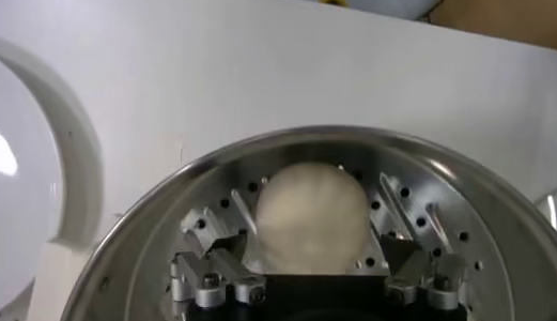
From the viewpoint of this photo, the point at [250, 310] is 144 mm away.
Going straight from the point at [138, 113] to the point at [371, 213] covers 274 mm.
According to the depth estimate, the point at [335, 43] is 391 mm from the camera.
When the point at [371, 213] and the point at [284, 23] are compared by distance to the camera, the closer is the point at [371, 213].
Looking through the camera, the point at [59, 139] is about 395 mm away.
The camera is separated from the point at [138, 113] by 392 mm.
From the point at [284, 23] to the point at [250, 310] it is 325 mm.
